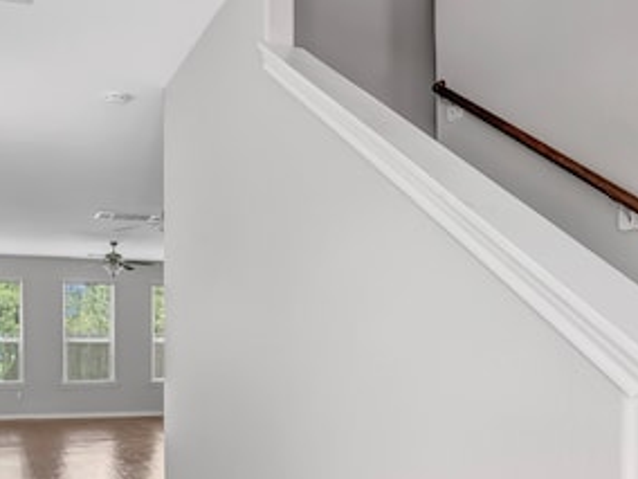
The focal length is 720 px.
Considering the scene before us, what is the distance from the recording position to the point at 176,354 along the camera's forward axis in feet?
11.8

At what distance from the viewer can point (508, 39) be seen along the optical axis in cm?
310

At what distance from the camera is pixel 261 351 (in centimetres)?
259

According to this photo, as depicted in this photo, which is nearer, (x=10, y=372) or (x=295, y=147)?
(x=295, y=147)

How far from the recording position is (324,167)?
2.19 metres

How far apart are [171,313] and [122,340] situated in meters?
8.04

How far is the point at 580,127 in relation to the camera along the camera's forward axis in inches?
108

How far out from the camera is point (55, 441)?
7.99 metres

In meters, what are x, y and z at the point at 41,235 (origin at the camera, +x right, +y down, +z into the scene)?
(-3.44, -0.07, 8.61)

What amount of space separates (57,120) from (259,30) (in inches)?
83.8

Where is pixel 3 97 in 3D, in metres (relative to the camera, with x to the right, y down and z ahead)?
(-1.77, -0.79, 3.93)

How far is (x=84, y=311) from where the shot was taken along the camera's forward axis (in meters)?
11.1

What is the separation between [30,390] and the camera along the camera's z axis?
10.5m

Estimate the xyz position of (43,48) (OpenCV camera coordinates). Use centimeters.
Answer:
(-129, -89, 335)

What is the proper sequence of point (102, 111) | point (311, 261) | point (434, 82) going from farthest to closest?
1. point (102, 111)
2. point (434, 82)
3. point (311, 261)

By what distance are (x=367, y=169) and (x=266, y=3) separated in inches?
41.5

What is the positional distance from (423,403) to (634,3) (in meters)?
1.64

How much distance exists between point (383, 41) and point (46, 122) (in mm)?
2120

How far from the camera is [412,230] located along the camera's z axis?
69.7 inches

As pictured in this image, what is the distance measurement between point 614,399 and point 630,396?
29 mm

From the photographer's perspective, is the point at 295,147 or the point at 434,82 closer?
the point at 295,147

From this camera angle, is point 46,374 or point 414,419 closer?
point 414,419

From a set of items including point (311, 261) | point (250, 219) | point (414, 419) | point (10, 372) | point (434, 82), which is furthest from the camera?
point (10, 372)
